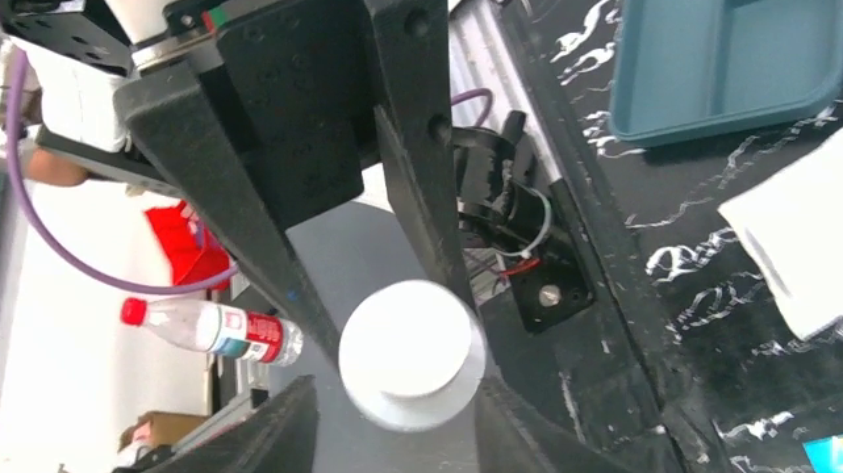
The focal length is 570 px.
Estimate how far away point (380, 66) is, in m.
0.156
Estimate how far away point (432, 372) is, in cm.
14.3
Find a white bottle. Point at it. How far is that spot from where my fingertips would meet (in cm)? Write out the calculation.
Where the fingertips would meet: pixel (394, 385), depth: about 14.9 cm
White bottle: pixel (205, 326), depth: about 68.0 cm
Forward = object depth - fingertip depth = 68.0 - 14.9 = 53.1 cm
Right of the fingertips: about -23.2 cm
Down from the fingertips: about -0.2 cm
Distance = sqrt(forward^2 + right^2 + down^2) = sqrt(53.1^2 + (-23.2)^2 + (-0.2)^2) = 57.9 cm
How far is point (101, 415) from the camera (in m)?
2.054
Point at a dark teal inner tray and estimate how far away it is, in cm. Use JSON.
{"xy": [731, 55], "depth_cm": 42.7}
